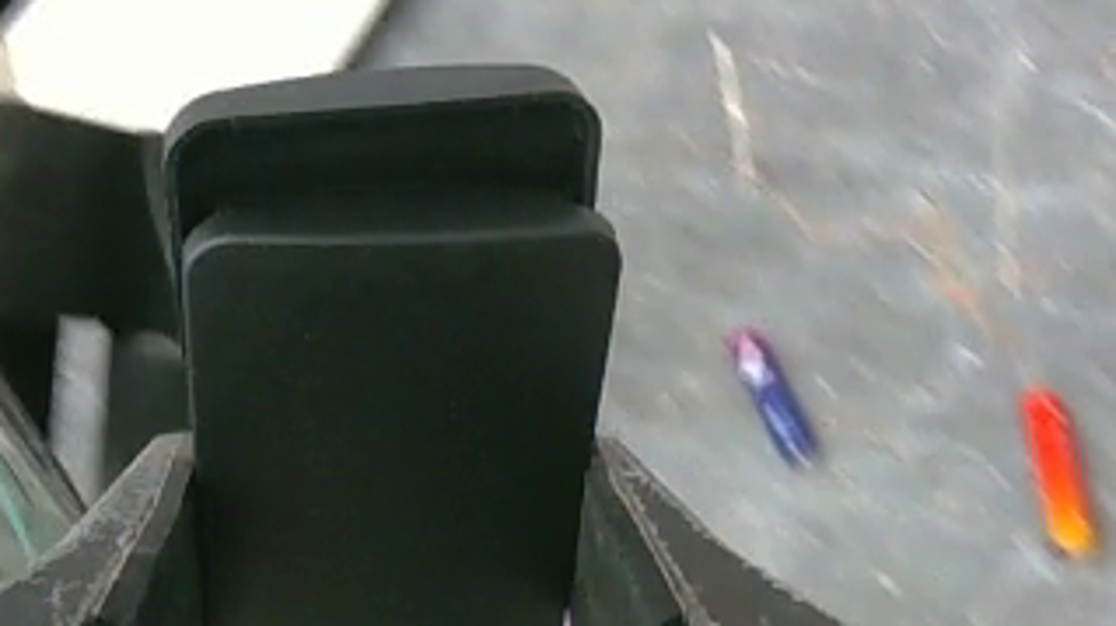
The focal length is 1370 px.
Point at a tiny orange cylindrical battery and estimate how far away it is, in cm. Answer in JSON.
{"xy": [1065, 501], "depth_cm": 33.8}
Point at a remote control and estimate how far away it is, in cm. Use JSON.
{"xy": [397, 250], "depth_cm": 11.5}
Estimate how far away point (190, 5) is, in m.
0.626
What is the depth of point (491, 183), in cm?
12.3
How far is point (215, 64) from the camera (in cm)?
59.2
